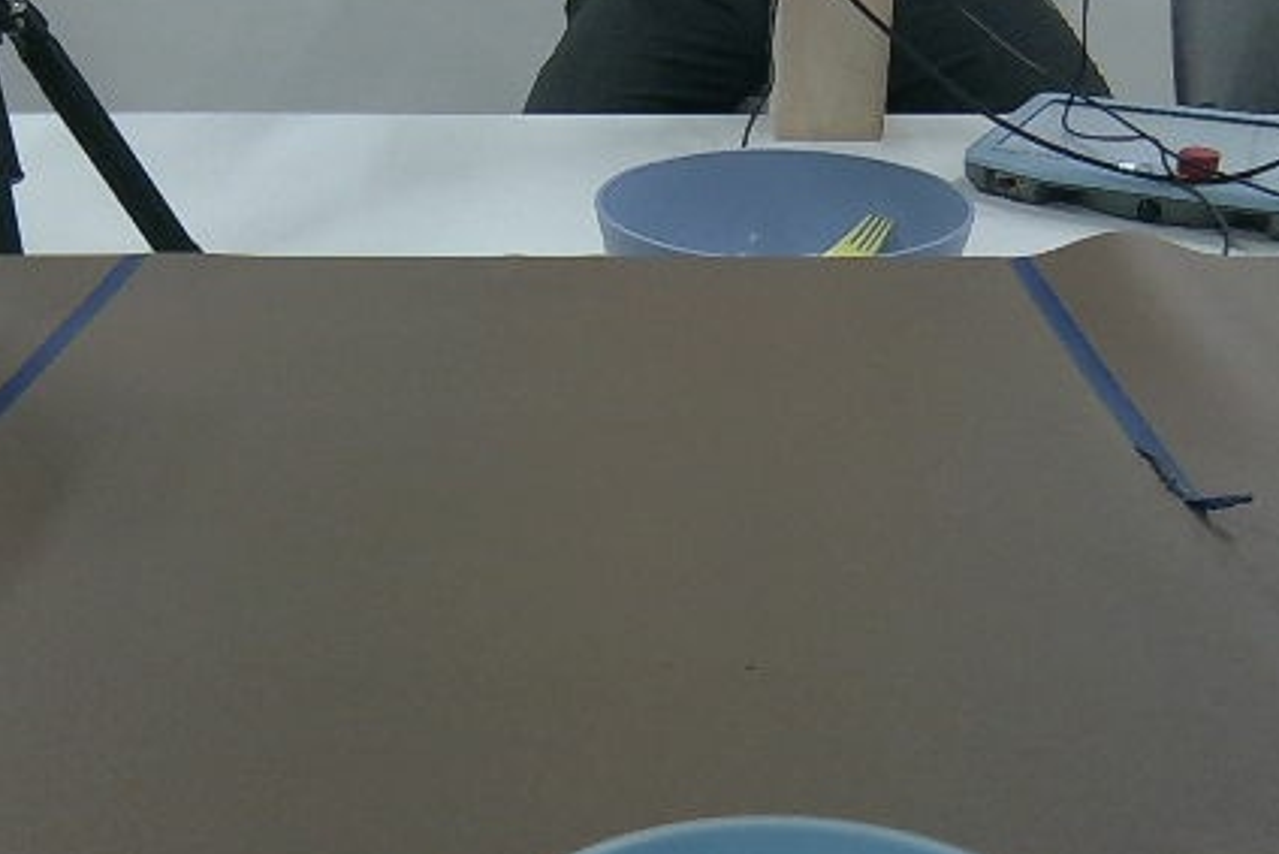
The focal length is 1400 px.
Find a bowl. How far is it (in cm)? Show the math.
Pixel: (722, 203)
Endpoints: (595, 202), (966, 202)
Size in the image = 966 - 595 = 371 px
Physical size ≈ 19.7 cm
Distance from the camera = focal length · physical size / size in the image = 1400 · 19.7 / 371 = 74.3 cm
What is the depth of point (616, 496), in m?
0.445
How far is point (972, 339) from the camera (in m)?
0.556
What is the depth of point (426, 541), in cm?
41.9
